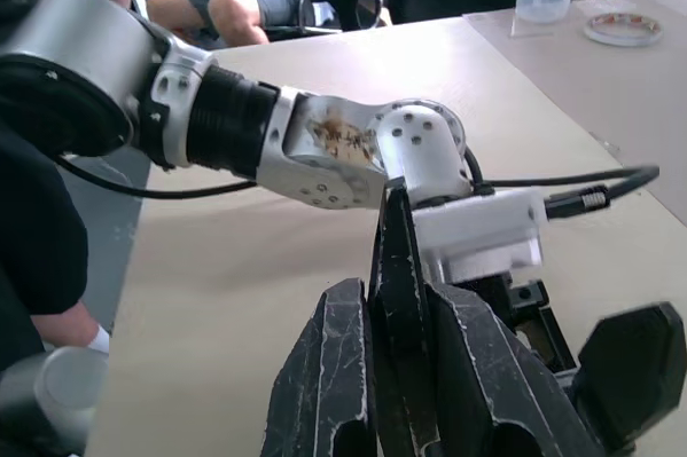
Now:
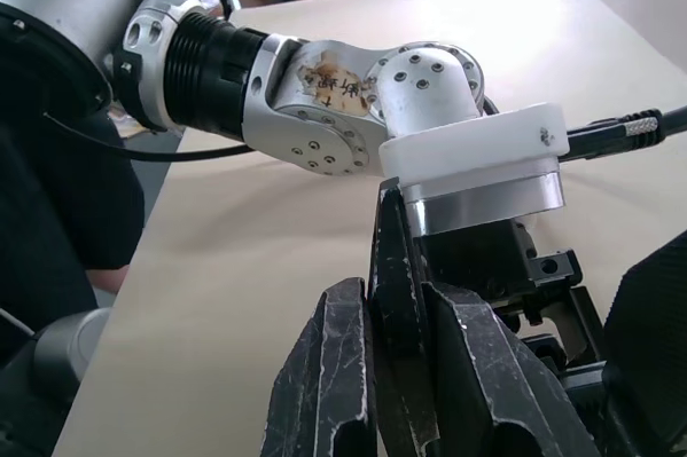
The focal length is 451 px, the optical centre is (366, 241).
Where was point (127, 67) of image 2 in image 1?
[157, 116]
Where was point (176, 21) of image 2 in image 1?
[200, 76]
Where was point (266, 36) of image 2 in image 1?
[279, 90]
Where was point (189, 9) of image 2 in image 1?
[209, 63]
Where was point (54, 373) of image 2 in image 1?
[17, 417]
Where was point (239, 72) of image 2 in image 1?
[257, 123]
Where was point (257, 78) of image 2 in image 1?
[275, 130]
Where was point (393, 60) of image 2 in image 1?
[389, 116]
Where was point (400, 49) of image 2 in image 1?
[393, 106]
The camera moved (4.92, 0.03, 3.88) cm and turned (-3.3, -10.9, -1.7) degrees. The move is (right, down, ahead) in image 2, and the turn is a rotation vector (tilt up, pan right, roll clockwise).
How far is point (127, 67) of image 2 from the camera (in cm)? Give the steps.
Same point in image 1: (157, 116)
Lens distortion: small
With the camera's turn undone = (157, 116) rotated by (3.3, 10.9, 1.7) degrees = (255, 92)
Disparity in x = 255 - 127 = 128 px
Pixels from centre = 255 - 366 = -111 px
Depth = (focal length * move right - pixels from centre * move ahead) / disparity = (451 * 4.92 - (-111) * 3.88) / 128 = (2218.92 - (-430.68)) / 128 = 2649.6 / 128 = 20.7 cm
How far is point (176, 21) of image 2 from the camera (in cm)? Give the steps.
Same point in image 1: (200, 76)
Lens distortion: small
With the camera's turn undone = (200, 76) rotated by (3.3, 10.9, 1.7) degrees = (295, 51)
Disparity in x = 295 - 176 = 119 px
Pixels from centre = 295 - 366 = -71 px
Depth = (focal length * move right - pixels from centre * move ahead) / disparity = (451 * 4.92 - (-71) * 3.88) / 119 = (2218.92 - (-275.48)) / 119 = 2494.4 / 119 = 21.0 cm
